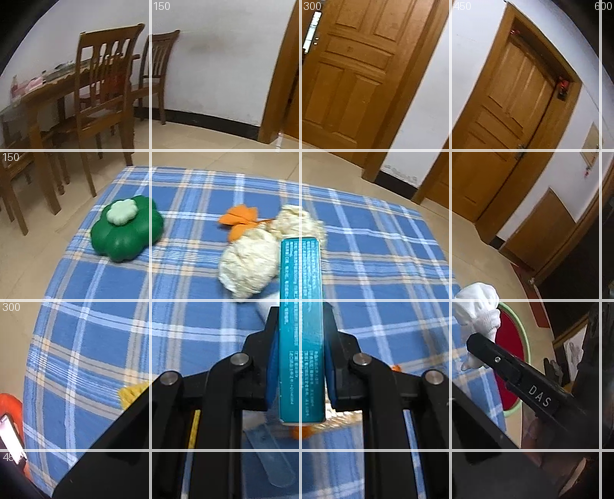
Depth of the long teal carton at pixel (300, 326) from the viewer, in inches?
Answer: 3.9 in.
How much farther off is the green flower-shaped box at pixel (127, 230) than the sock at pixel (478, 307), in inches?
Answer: 1.2 in.
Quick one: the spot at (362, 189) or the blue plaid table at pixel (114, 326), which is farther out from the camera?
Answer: The spot at (362, 189).
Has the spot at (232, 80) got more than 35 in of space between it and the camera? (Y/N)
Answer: Y.
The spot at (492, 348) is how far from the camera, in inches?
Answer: 5.4 in.
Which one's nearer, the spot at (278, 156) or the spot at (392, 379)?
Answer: The spot at (392, 379).
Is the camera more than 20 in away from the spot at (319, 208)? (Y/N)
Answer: N.
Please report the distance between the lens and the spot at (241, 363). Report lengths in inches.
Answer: 2.8 in.
